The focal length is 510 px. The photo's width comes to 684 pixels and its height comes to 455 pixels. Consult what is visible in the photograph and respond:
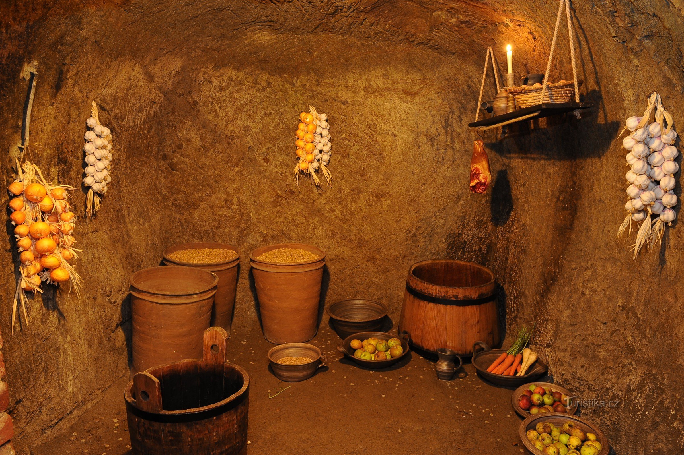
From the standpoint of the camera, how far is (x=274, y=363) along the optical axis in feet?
12.2

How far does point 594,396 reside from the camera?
122 inches

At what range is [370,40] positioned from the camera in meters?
4.18

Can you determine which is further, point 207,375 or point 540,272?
point 540,272

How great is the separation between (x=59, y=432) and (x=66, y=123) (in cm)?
185

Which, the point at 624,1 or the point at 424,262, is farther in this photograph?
the point at 424,262

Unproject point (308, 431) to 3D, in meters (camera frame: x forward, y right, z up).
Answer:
(3.17, -0.21, -1.28)

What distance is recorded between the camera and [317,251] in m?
4.53

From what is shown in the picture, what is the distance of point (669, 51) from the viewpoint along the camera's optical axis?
7.93 feet

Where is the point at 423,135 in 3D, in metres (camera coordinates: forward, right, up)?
(4.59, 0.74, 0.84)

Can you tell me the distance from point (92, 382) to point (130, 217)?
123cm

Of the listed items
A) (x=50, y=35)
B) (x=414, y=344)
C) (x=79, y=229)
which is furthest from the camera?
(x=414, y=344)

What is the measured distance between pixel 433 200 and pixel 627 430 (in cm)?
241

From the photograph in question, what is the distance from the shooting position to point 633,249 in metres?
2.81

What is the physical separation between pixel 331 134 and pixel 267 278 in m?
1.49

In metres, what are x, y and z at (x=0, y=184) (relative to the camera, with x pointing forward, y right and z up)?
(2.55, -1.72, 0.22)

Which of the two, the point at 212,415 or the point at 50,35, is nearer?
the point at 212,415

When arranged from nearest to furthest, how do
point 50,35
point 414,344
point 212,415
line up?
1. point 212,415
2. point 50,35
3. point 414,344

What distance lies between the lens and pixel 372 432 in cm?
317

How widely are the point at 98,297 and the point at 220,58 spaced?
7.32 ft

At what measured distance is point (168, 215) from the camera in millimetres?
4566

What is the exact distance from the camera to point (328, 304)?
493 centimetres

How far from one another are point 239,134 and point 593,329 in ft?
10.7
